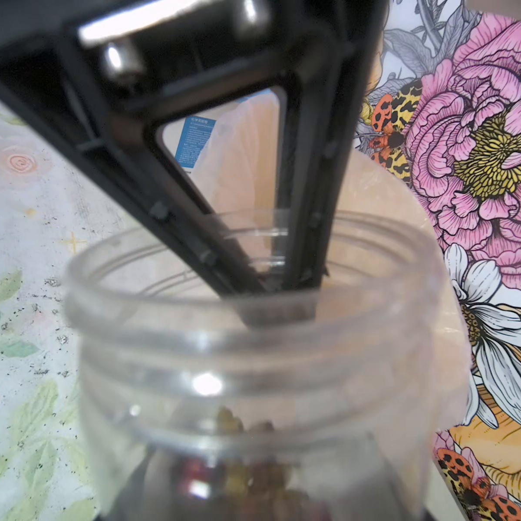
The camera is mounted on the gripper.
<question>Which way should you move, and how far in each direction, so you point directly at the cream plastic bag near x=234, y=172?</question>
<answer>Left by 18 millimeters and up by 58 millimeters</answer>
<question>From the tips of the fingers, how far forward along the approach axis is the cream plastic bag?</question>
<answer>About 128 millimeters</answer>
